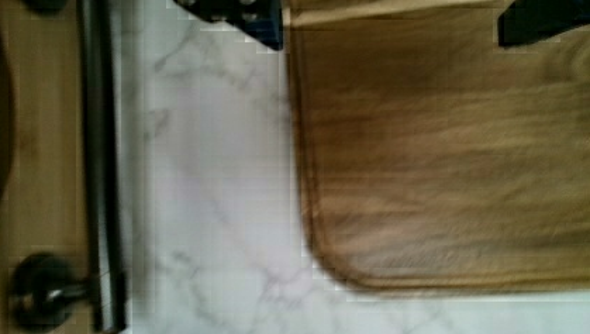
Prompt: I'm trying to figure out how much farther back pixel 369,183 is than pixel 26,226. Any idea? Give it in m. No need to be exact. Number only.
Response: 0.05

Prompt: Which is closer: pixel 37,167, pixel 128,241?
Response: pixel 37,167

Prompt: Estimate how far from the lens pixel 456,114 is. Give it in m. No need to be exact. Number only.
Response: 0.32

